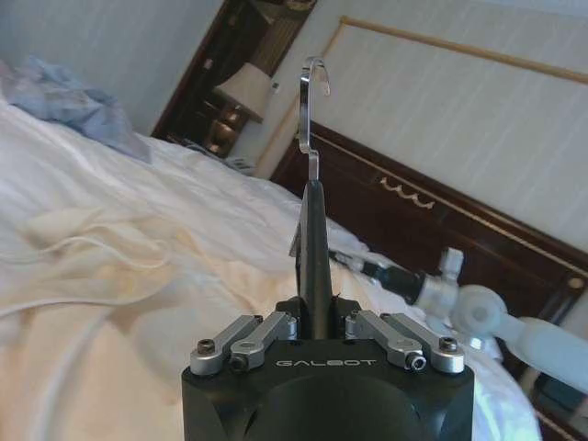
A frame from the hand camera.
[request] Need depth of the spot at (x=255, y=74) from the camera. (in feet) Answer in JSON.
[reply] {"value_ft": 8.7}
[request] How far is the spot at (x=518, y=367) located from the spot at (x=255, y=74) (feet)? Answer in JSON.
[reply] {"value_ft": 7.9}
[request] Checking: how far is the spot at (x=197, y=333) from my camera right now (feet)? Answer in JSON.
[reply] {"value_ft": 1.3}
[request] In terms of distance to the camera, which is greater: the spot at (x=518, y=367) or the spot at (x=121, y=24)? Answer in JSON.
[reply] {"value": "spot at (x=121, y=24)"}
[request] camera distance: the spot at (x=521, y=191) less than the spot at (x=254, y=145)? Answer in JSON.
[reply] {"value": true}
[request] Find the distance between the spot at (x=442, y=145) and the camera. (in feet) Answer in JSON.
[reply] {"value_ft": 6.9}
